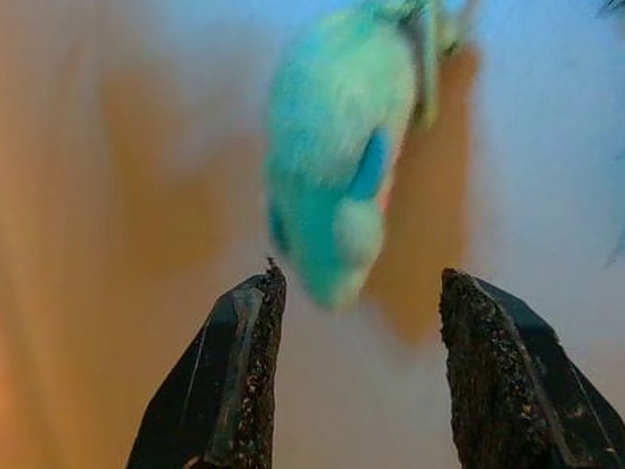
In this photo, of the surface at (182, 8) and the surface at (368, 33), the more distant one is the surface at (182, 8).
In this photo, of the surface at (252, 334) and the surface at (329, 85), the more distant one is the surface at (329, 85).
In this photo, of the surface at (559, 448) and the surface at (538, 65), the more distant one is the surface at (538, 65).
